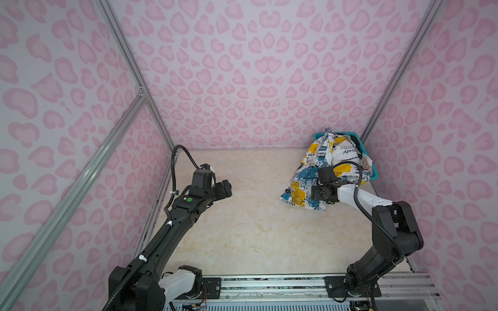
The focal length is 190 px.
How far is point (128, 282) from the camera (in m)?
0.38
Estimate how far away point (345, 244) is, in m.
0.86
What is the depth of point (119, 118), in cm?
80.3
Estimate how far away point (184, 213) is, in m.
0.54
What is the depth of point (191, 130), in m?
1.16
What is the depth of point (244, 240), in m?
0.87
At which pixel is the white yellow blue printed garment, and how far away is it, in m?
(329, 150), 0.955 m
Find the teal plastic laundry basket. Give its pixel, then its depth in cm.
(316, 136), 115.9 cm
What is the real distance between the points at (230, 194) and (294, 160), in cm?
57.2
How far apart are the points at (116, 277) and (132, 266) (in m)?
0.03
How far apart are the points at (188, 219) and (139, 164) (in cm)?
58.4
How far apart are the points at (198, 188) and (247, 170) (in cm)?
52.8
